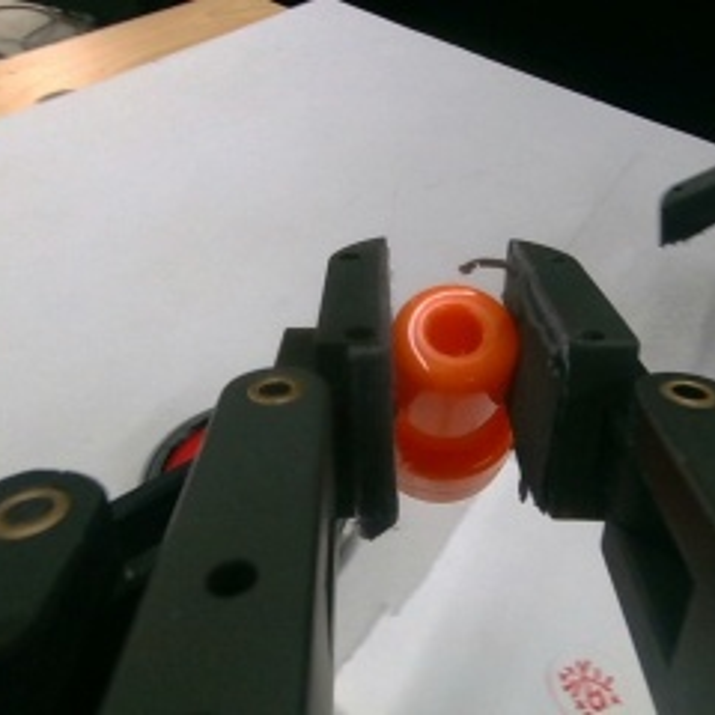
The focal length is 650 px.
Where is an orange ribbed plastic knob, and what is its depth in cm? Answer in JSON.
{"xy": [451, 323], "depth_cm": 10.1}
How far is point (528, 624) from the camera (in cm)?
19.9
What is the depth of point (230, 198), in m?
0.329
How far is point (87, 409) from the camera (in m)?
0.229
